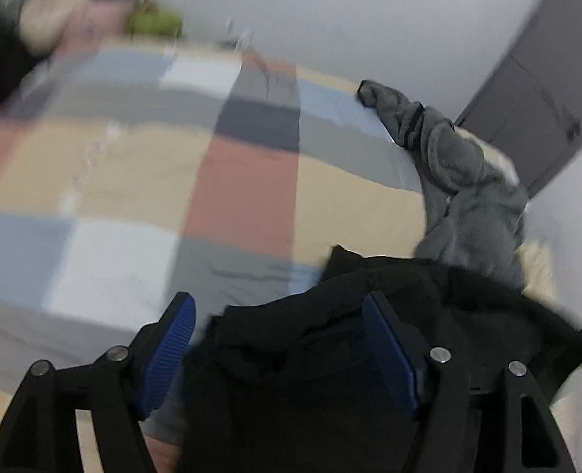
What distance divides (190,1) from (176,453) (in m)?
1.86

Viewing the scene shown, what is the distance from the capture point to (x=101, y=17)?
33.46 inches

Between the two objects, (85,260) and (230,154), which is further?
(230,154)

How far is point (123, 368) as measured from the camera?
64 millimetres

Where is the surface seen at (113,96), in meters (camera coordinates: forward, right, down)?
(0.499, -0.394, -0.307)

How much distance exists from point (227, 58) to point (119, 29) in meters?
0.92

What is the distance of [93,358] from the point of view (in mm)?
279

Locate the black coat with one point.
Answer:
(305, 406)

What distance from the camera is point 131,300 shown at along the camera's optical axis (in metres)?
0.34

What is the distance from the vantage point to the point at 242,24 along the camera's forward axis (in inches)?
52.12

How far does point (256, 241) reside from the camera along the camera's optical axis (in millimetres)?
447

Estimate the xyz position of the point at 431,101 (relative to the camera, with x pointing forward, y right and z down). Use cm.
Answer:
(172.5, 101.0, -94.3)

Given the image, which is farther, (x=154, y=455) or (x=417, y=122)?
(x=417, y=122)

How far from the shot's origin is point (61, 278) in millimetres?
310

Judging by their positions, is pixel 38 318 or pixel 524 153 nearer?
pixel 38 318

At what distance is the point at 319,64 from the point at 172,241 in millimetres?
1626

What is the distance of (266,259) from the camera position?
43.8 cm

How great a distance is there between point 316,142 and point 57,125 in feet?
1.88
